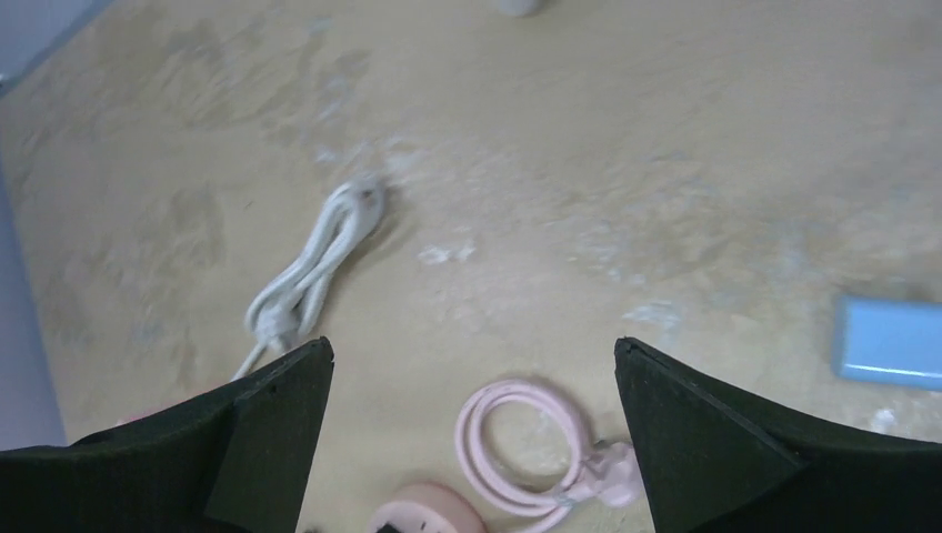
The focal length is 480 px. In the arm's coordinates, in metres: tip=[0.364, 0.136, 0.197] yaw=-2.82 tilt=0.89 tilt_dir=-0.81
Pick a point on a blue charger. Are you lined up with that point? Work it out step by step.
Blue charger: at (888, 335)
Spot straight below the gripper: (606, 306)
Error right in the picture ≈ 0.141 m
Error up in the picture ≈ -0.006 m
Picture right, in the arm's axes = (cos(yaw), sin(yaw)) = (cos(-2.82), sin(-2.82)) = (-0.949, -0.316)
Picture up, in the arm's axes = (-sin(yaw), cos(yaw)) = (0.316, -0.949)
Move = error right × picture right + error up × picture up = 0.141 × (-0.949, -0.316) + (-0.006) × (0.316, -0.949) = (-0.136, -0.039) m
New position = tip + move = (0.364, 0.136) + (-0.136, -0.039) = (0.228, 0.097) m
Distance to move = √((-0.136)² + (-0.039)²) = 0.141 m
Lined up (within 0.02 m)? 0.141 ≥ 0.02, so no
